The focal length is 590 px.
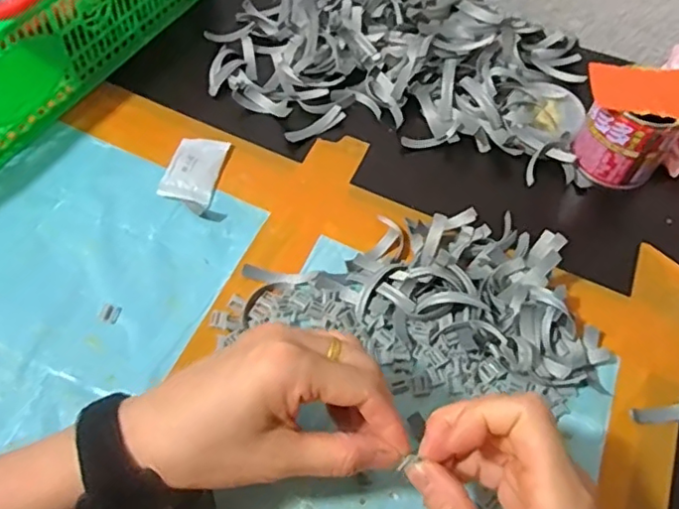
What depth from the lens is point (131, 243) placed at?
42.8cm

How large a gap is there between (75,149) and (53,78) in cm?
6.4

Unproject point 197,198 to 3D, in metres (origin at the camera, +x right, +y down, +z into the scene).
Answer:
(-0.108, -0.042, 0.446)

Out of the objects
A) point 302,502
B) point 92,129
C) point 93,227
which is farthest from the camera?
point 92,129

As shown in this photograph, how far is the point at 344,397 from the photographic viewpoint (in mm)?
269

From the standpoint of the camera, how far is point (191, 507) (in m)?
0.294

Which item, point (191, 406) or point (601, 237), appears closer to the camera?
point (191, 406)

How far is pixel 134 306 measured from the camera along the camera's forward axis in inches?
15.83

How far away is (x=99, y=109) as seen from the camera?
0.501 meters

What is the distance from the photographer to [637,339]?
40.3cm

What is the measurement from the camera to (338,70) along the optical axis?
0.528 meters

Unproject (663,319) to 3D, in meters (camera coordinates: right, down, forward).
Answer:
(0.224, 0.045, 0.411)

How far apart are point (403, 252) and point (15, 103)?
1.059ft

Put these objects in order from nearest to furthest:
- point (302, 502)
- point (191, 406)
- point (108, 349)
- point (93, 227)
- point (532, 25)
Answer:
point (191, 406), point (302, 502), point (108, 349), point (93, 227), point (532, 25)

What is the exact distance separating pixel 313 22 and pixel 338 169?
0.164 metres

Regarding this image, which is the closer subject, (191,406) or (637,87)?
(191,406)

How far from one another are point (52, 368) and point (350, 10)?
1.341 ft

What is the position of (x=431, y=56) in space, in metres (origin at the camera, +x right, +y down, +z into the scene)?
(0.080, -0.172, 0.515)

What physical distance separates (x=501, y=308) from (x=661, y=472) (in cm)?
13.3

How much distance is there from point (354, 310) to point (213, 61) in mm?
272

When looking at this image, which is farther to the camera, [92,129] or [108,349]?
[92,129]

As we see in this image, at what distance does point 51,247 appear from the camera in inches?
16.62

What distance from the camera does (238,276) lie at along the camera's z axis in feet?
1.358
